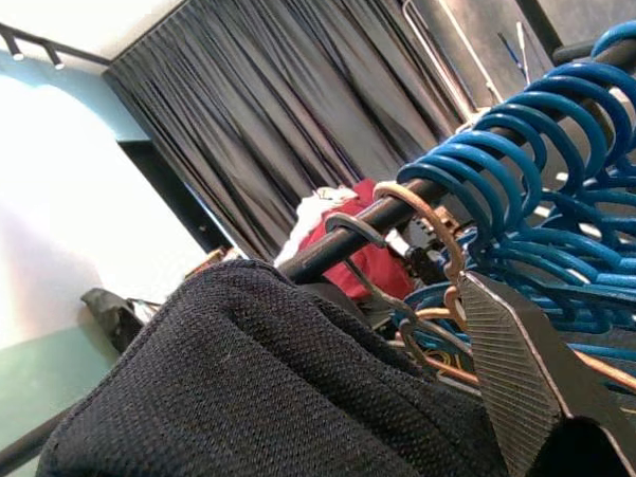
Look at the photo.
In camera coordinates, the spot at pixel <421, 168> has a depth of 188 millimetres.
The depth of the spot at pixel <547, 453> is 68 millimetres.
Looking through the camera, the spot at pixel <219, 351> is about 78 millimetres away.
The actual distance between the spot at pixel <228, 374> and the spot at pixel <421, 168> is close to 140 millimetres.
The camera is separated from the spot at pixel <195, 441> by 66 millimetres.
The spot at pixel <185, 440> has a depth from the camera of 67 millimetres.
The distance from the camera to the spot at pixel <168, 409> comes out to 68 millimetres.
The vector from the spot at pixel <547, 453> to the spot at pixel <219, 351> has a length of 57 millimetres.
